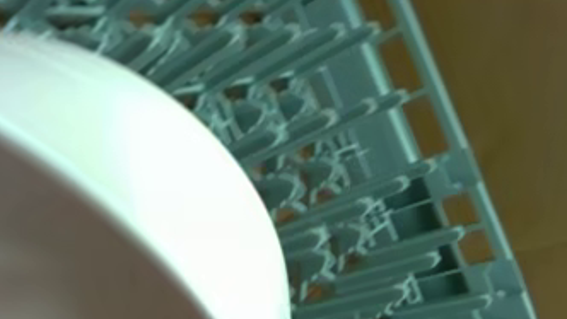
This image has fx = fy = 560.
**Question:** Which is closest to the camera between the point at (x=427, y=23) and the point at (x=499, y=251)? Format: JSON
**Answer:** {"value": "point at (x=499, y=251)"}

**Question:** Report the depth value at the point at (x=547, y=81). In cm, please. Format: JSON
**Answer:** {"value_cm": 45.8}

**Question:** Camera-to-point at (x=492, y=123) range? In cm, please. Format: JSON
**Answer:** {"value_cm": 48.8}

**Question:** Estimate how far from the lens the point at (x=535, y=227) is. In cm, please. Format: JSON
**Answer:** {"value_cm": 48.6}

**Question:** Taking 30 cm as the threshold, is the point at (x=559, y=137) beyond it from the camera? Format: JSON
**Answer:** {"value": true}

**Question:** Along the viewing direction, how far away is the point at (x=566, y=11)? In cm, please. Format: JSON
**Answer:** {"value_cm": 44.1}

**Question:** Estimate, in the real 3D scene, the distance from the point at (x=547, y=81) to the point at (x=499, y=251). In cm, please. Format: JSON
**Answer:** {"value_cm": 14.8}

